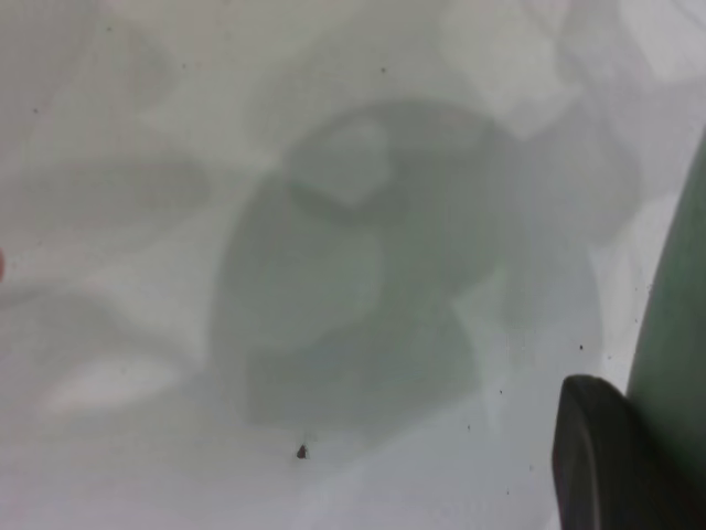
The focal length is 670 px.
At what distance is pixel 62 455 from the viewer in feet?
0.660

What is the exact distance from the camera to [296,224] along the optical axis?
24.8cm

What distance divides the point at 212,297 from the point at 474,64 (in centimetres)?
15.9

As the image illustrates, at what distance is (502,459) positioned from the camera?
29.0 cm

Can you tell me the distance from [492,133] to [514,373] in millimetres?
107

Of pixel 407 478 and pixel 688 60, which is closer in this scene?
pixel 407 478

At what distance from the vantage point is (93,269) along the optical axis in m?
0.210

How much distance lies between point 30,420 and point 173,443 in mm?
43

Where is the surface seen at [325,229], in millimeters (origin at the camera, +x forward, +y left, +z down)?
(254, 13, -17)

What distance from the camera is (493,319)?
0.294 m

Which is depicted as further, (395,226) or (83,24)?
(395,226)

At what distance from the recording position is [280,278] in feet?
0.797

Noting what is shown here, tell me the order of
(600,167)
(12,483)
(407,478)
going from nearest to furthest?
(12,483) < (407,478) < (600,167)

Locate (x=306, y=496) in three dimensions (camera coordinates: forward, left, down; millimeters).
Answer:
(240, 19, 79)

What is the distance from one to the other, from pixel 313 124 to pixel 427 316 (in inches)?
3.50

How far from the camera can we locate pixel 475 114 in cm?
29.9

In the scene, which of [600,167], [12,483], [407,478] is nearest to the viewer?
[12,483]

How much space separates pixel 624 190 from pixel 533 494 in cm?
15.7

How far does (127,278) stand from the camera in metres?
0.215

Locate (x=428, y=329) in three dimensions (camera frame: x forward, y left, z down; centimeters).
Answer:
(27.5, -2.8, 2.3)

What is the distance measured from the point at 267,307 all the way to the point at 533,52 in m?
0.180

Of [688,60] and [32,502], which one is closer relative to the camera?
[32,502]

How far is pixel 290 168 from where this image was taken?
25.0cm
